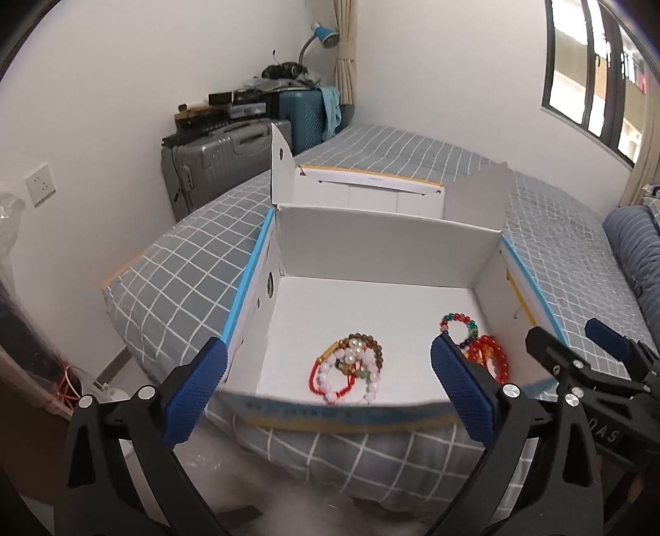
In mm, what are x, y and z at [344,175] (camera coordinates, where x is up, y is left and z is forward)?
(207, -36, 520)

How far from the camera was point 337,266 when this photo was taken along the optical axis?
369mm

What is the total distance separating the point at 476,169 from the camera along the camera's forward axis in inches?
35.54

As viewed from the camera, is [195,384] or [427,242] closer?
[195,384]

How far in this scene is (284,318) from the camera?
32.7 cm

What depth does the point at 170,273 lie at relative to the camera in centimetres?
36.3

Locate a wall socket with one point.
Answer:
[39,183]

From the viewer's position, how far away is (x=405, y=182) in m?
0.526

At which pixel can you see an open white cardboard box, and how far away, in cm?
(384, 247), 34.2 cm

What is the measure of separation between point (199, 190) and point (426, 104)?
110.7cm

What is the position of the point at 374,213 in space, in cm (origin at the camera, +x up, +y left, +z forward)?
(7.2, -5.9, 30.9)

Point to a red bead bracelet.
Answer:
[489, 357]

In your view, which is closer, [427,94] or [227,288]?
[227,288]

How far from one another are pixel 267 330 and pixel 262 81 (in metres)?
0.980

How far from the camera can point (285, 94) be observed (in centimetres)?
82.0

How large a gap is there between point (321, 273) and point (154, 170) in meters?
0.740

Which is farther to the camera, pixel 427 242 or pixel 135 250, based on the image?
pixel 135 250

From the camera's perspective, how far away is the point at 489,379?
70mm

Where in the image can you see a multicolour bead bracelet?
(458,326)

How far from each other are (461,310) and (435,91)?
1.148 meters

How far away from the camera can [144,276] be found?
1.193ft

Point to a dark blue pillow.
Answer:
(635,247)
